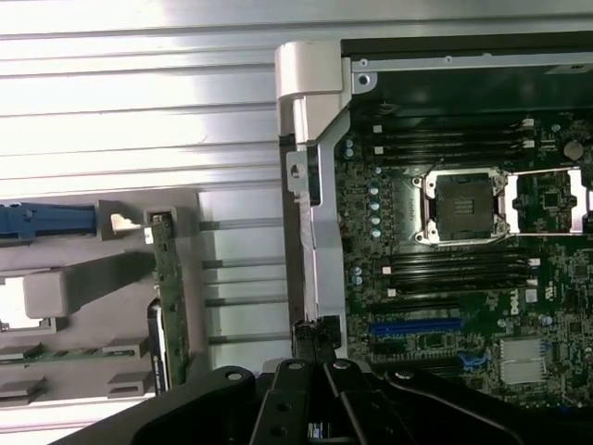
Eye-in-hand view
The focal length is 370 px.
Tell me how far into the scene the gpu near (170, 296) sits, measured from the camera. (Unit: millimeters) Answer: It's 312 millimeters away.
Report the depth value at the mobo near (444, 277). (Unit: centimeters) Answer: Around 36.4 centimeters.
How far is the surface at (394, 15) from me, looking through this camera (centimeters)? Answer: The surface at (394, 15) sits about 36.8 centimeters away.
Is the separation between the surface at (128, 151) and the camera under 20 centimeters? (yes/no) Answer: No.
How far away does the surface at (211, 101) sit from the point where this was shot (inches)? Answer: I'd estimate 14.6 inches.
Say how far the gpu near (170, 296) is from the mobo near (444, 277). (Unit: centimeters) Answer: ~26.1 centimeters
